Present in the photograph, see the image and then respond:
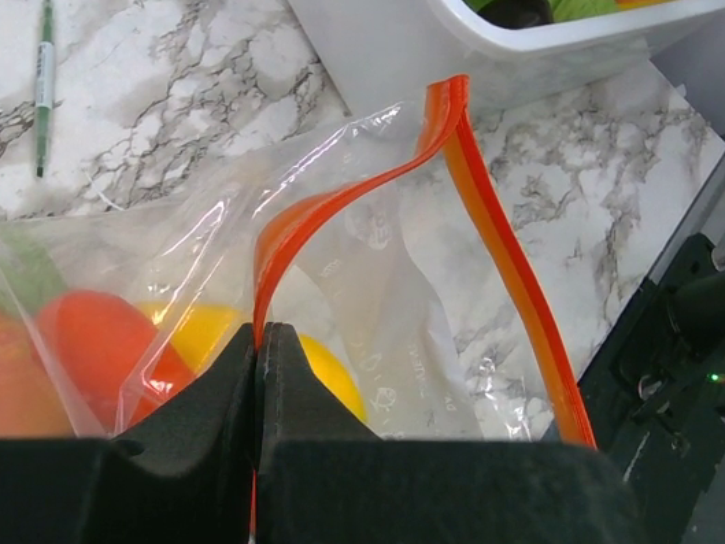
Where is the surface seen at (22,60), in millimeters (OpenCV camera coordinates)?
(-211, -131, 342)

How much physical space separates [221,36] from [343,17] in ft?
0.304

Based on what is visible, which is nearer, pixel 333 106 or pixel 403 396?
pixel 403 396

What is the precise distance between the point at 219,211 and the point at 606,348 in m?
0.317

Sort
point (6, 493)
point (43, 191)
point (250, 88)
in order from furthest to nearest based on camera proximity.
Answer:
1. point (250, 88)
2. point (43, 191)
3. point (6, 493)

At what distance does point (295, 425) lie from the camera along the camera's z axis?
0.084 metres

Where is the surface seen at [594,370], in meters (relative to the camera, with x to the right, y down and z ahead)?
(0.173, 0.074, 0.472)

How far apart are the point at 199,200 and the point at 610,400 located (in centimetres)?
33.7

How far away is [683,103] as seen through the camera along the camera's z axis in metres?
0.667

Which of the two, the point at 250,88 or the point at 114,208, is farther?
the point at 250,88

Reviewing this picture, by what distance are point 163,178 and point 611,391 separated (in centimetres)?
36.3

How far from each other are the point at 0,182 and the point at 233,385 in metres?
0.289

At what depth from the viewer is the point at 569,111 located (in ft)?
1.881

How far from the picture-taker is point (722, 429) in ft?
1.678

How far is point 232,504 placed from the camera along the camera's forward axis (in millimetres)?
71

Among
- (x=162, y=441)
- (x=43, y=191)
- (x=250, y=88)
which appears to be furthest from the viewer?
(x=250, y=88)

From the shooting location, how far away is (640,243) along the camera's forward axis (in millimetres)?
554

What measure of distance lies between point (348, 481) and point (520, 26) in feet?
1.439

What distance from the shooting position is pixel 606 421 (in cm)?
46.1

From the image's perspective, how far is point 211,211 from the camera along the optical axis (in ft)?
1.206

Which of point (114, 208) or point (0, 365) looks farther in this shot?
point (114, 208)

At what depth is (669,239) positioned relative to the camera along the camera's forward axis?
1.883 ft

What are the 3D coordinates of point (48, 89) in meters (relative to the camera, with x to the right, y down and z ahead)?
(-0.191, -0.111, 0.338)
